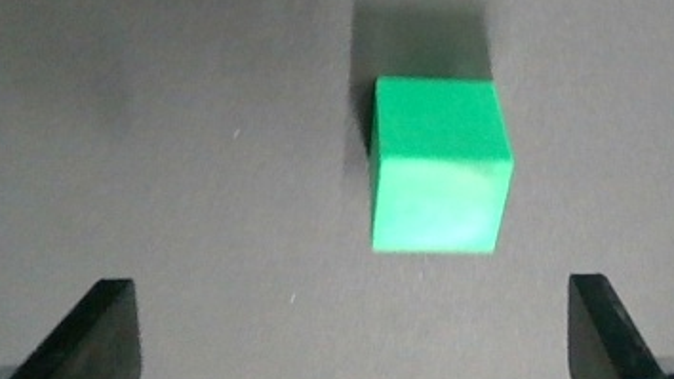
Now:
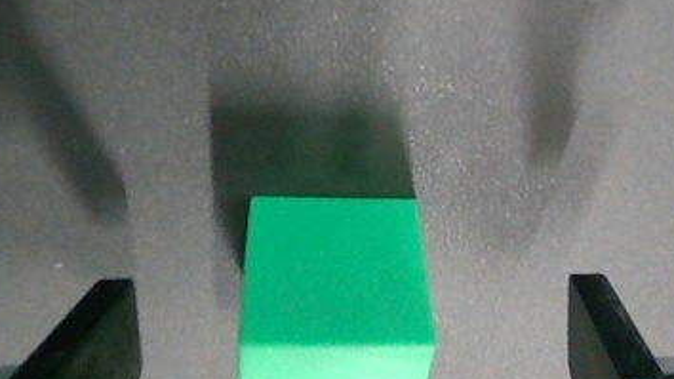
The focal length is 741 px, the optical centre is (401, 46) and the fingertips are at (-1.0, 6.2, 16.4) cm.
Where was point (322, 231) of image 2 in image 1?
[429, 99]
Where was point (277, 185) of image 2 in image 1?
[396, 68]
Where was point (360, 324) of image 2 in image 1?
[460, 150]
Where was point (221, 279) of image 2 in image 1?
[349, 150]
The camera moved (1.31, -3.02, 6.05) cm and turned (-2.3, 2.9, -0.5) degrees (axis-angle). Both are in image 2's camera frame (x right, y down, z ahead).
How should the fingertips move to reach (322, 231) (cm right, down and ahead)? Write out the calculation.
Same point in image 1: (429, 99)
Lens distortion: small
Corrected for the turn = (429, 99) rotated by (2.3, -2.9, 0.5) degrees = (391, 69)
Shift in y = 69 - 231 = -162 px
Pixels from centre = 69 - 46 = 23 px
Depth = (focal length * move down - pixels from centre * move ahead) / shift = (741 * (-3.02) - 23 * 6.05) / (-162) = (-2237.82 - 139.15) / (-162) = -2376.97 / (-162) = 14.7 cm
Right of the camera = (x - centre x) * depth / focal length = (322 - 401) * 14.7 / 741 = -1.6 cm
Down from the camera = (y - centre y) * depth / focal length = (231 - 46) * 14.7 / 741 = 3.7 cm
Offset = (right, down, depth) - fingertips = (-1.6, 3.7, 14.7) - (-1.0, 6.2, 16.4) = (-0.6, -2.5, -1.7) cm
Between the fingers? no
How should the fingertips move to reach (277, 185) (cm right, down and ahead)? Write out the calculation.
Same point in image 1: (396, 68)
Lens distortion: small
Corrected for the turn = (396, 68) rotated by (2.3, -2.9, 0.5) degrees = (358, 38)
Shift in y = 38 - 185 = -147 px
Pixels from centre = 38 - 46 = -8 px
Depth = (focal length * move down - pixels from centre * move ahead) / shift = (741 * (-3.02) - (-8) * 6.05) / (-147) = (-2237.82 - (-48.4)) / (-147) = -2189.42 / (-147) = 14.9 cm
Right of the camera = (x - centre x) * depth / focal length = (277 - 401) * 14.9 / 741 = -2.5 cm
Down from the camera = (y - centre y) * depth / focal length = (185 - 46) * 14.9 / 741 = 2.8 cm
Offset = (right, down, depth) - fingertips = (-2.5, 2.8, 14.9) - (-1.0, 6.2, 16.4) = (-1.5, -3.4, -1.5) cm
Between the fingers? no
